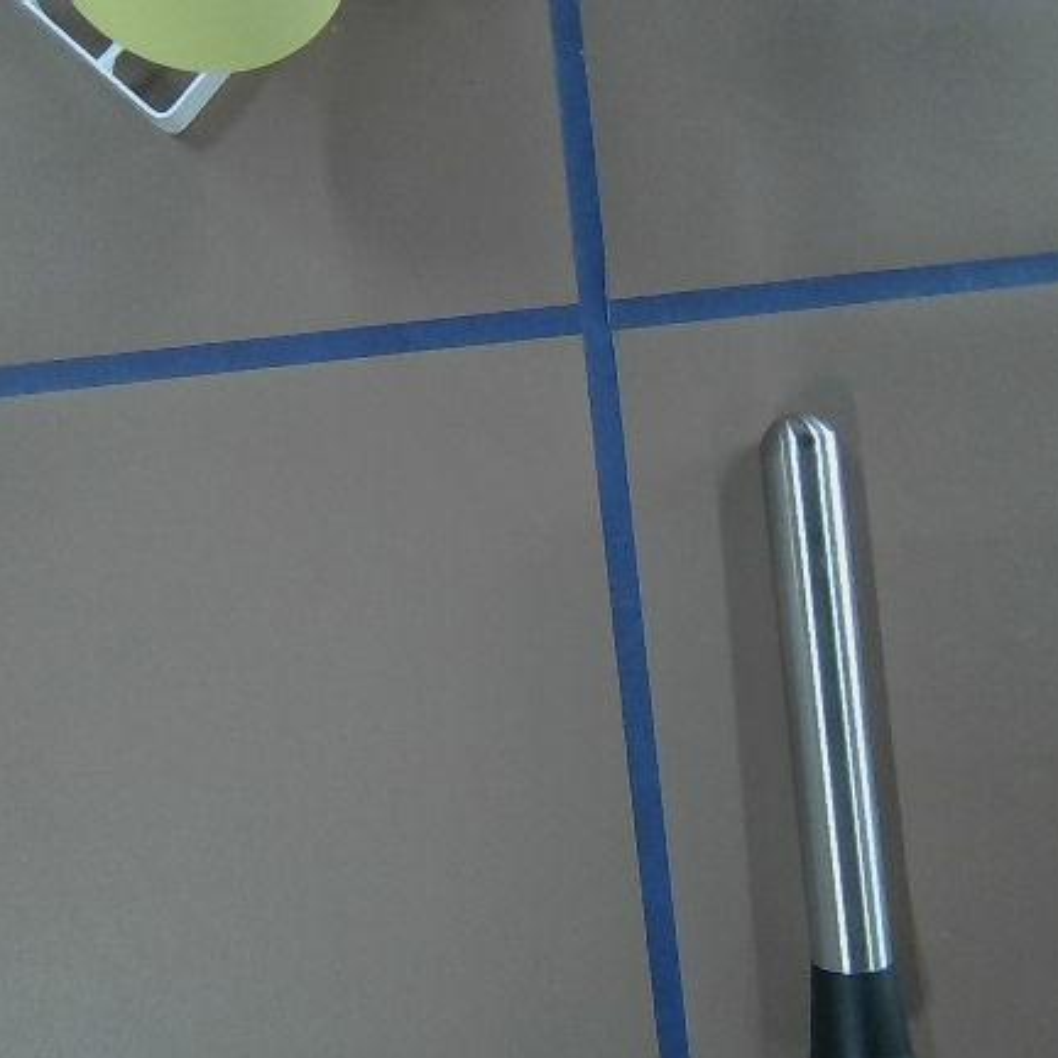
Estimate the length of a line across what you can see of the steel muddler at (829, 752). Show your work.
Physical size ≈ 2.6 cm
Edge pixels: (795, 755), (878, 748)
Size in pixels = sqrt((878 - 795)^2 + (755 - 748)^2) = 83 px
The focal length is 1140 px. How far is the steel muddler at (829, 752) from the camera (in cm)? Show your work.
Depth = focal length * physical size / size in pixels = 1140 * 2.6 / 83 = 35.7 cm
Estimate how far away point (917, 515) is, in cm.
36.6
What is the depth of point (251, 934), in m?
0.369
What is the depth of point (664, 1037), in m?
0.370
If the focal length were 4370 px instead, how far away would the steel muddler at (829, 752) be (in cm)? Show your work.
Depth = focal length * physical size / size in pixels = 4370 * 2.6 / 83 = 136.9 cm
